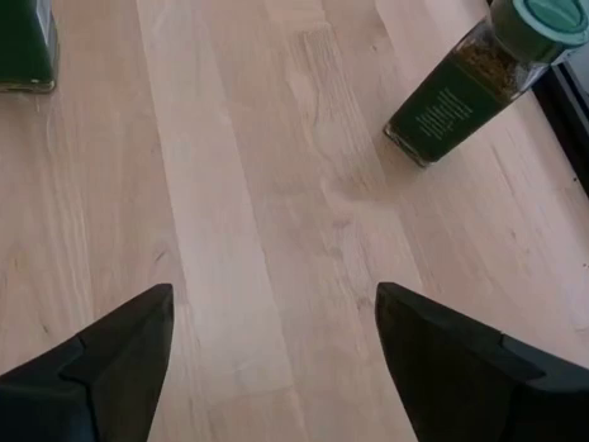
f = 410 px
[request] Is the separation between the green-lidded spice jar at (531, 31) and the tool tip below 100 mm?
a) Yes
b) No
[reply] b) No
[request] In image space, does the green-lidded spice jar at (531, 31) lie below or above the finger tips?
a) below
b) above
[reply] b) above
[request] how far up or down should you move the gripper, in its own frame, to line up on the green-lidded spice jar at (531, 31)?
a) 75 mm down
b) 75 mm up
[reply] b) 75 mm up
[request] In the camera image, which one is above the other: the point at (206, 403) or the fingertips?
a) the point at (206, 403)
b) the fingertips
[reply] b) the fingertips
